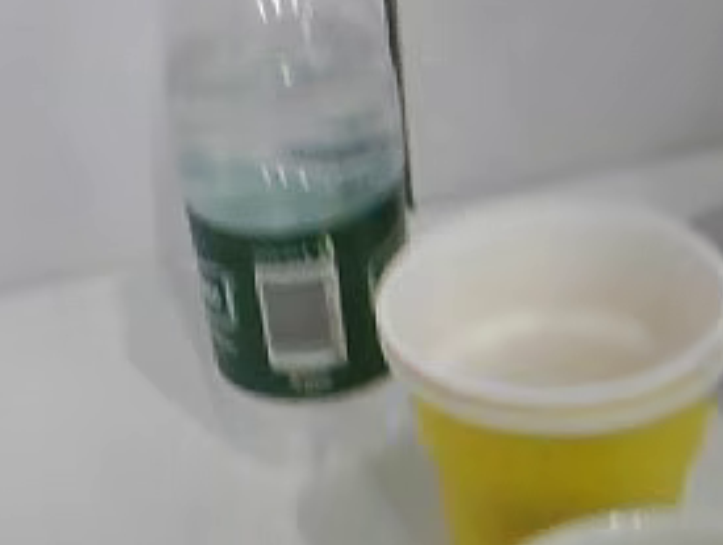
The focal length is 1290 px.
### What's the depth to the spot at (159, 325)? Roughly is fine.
17 in.

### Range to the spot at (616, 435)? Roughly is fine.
10 in.

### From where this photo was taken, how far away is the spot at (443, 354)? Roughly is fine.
11 in.

